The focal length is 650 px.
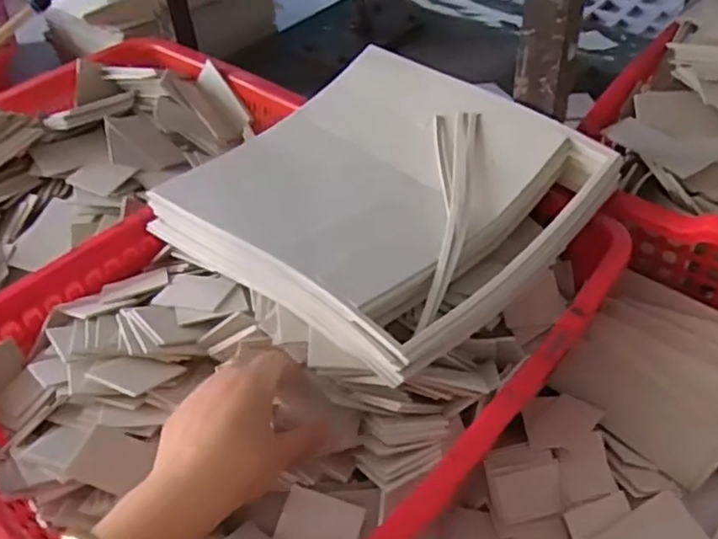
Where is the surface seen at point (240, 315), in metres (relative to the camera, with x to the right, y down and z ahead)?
(-0.087, 0.034, 0.486)

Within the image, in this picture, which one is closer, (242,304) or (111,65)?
(242,304)

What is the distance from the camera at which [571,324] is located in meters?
0.465

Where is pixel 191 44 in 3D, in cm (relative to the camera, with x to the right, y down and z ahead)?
(-22.5, -30.4, 89.6)

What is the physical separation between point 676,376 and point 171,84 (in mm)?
630

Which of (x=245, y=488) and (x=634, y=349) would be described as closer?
(x=245, y=488)

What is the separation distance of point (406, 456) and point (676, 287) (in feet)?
1.078

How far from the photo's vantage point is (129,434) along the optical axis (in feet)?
1.481

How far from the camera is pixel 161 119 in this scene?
796 millimetres

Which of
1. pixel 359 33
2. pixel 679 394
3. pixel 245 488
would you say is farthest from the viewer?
pixel 359 33

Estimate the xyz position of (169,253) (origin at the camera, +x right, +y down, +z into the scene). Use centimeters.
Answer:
(-15.9, -1.4, 56.0)

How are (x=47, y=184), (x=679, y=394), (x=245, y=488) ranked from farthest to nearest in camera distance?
(x=47, y=184) → (x=679, y=394) → (x=245, y=488)

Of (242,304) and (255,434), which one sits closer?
(255,434)

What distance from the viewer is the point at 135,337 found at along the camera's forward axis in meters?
0.478

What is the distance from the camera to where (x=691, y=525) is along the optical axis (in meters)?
0.490

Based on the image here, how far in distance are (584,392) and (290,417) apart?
0.267 meters

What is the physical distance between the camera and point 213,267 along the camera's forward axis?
0.528 meters

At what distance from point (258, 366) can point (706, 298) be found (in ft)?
1.378

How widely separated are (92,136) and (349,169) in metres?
0.370

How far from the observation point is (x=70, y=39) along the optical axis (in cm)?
102.4

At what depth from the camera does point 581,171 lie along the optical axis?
549 millimetres

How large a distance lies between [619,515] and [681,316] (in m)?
0.184

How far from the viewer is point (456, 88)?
601mm
